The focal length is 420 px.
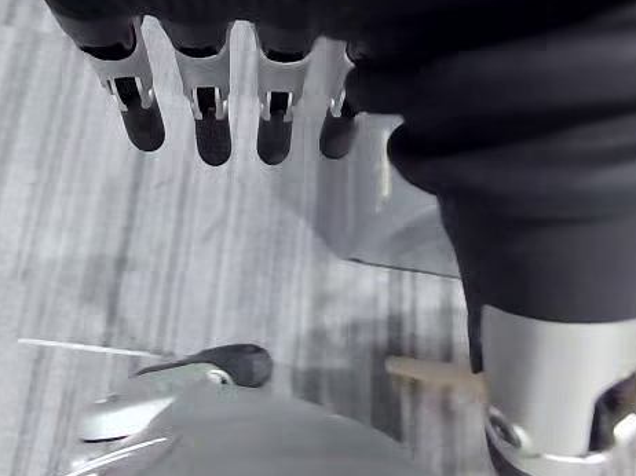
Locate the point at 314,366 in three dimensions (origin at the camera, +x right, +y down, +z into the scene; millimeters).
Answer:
(-6, 176, 582)

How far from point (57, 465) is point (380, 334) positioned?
1.439 feet

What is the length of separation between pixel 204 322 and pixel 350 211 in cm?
26.8

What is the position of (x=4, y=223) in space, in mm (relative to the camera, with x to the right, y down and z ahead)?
(-416, -19, 528)

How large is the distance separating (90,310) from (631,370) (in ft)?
1.918

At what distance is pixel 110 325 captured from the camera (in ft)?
1.753

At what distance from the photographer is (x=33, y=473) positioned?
48.6 centimetres

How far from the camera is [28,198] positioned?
1.771 ft

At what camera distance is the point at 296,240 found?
61.1cm

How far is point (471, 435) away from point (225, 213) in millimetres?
469

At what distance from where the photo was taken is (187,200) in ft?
1.924

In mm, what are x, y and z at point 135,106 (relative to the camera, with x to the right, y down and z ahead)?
(-66, -47, 144)

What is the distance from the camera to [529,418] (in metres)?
0.077

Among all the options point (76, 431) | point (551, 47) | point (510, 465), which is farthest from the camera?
point (76, 431)

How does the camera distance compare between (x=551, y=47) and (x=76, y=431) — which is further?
(x=76, y=431)

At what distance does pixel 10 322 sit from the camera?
0.510m

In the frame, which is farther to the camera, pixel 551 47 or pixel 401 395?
pixel 401 395

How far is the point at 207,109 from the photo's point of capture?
0.504ft

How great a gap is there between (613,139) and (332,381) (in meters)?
0.577

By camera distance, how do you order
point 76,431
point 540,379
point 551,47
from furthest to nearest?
point 76,431, point 540,379, point 551,47

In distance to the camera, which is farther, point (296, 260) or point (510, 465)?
point (296, 260)

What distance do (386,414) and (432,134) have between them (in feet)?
1.970

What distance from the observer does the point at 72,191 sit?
1.816 ft
